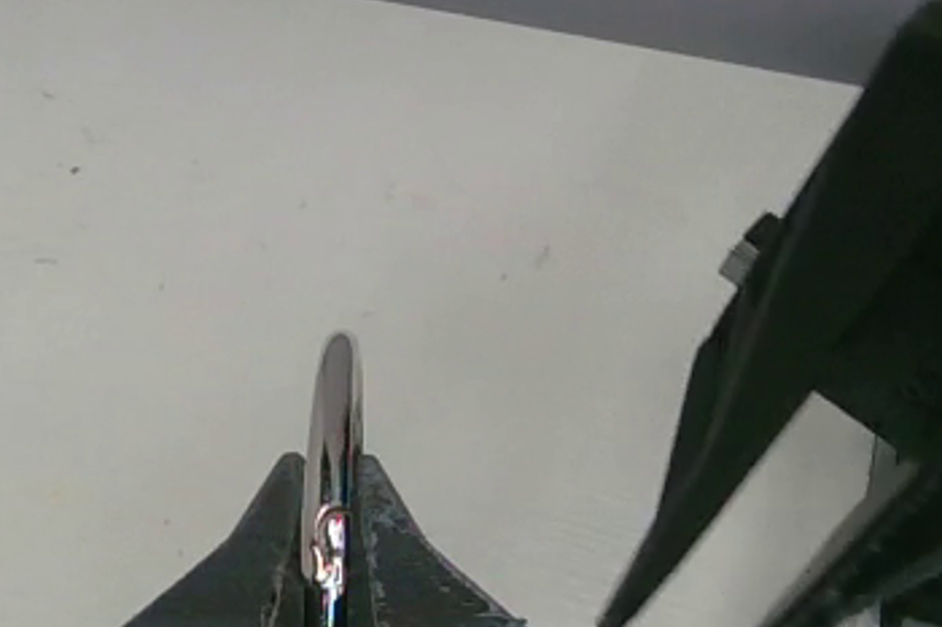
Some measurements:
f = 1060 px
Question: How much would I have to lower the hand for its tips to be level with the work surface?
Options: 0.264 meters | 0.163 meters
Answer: 0.264 meters

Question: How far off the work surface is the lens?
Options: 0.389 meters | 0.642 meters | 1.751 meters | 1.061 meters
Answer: 0.389 meters

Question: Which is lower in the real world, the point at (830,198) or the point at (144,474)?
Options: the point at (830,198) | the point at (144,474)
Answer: the point at (144,474)

